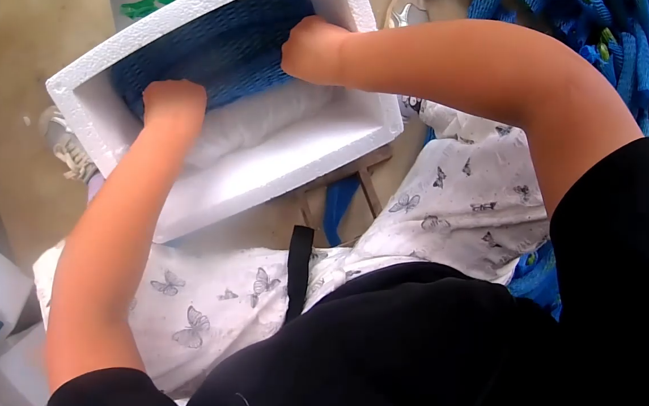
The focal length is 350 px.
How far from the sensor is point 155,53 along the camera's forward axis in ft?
1.16

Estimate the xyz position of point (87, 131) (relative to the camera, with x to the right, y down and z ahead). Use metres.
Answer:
(-0.233, -0.069, 0.282)

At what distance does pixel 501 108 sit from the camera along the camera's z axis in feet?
0.66

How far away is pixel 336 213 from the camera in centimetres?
70.7

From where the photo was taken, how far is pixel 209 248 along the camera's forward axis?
736mm

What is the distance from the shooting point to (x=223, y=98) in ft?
1.34

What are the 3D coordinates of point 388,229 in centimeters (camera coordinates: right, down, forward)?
(8.3, 3.5, 44.7)

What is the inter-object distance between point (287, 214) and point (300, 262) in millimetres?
280

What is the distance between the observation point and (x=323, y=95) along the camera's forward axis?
0.45 m

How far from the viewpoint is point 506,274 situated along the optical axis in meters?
0.43

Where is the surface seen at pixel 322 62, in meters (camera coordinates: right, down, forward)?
(0.003, -0.136, 0.325)

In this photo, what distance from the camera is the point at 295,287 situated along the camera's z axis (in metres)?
0.43

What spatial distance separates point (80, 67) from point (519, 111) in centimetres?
36.1

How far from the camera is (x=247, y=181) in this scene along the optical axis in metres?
0.42

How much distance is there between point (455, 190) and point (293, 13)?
0.30 metres

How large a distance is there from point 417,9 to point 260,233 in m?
0.55
